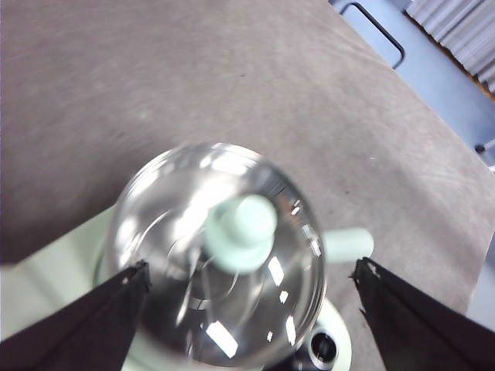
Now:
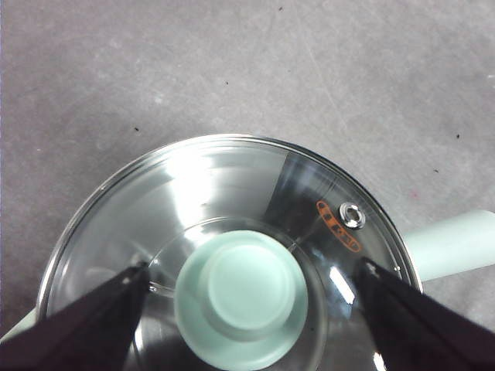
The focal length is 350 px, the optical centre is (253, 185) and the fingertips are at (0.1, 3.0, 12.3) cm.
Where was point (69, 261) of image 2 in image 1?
[136, 199]
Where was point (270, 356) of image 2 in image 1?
[255, 262]
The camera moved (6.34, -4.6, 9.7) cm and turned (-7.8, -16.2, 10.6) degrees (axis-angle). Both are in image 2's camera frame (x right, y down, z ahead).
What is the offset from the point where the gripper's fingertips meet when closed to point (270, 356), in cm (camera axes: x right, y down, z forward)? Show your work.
Same point in image 1: (255, 262)
Lens distortion: small
With the camera's turn undone = (255, 262) rotated by (7.8, 16.2, -10.6) degrees = (366, 205)
Parallax in y = 205 - 356 = -151 px
Pixels from centre = 205 - 185 = 20 px
Depth = (focal length × move down - pixels from centre × move ahead) / parallax = (350 × (-4.6) - 20 × 9.7) / (-151) = (-1610 - 194) / (-151) = -1804 / (-151) = 11.9 cm
Right of the camera = (x - centre x) × depth / focal length = (270 - 253) × 11.9 / 350 = 0.6 cm
Down from the camera = (y - centre y) × depth / focal length = (356 - 185) × 11.9 / 350 = 5.8 cm
Offset = (right, down, depth) - fingertips = (0.6, 5.8, 11.9) - (0.1, 3.0, 12.3) = (0.5, 2.8, -0.4) cm
Between the fingers? no
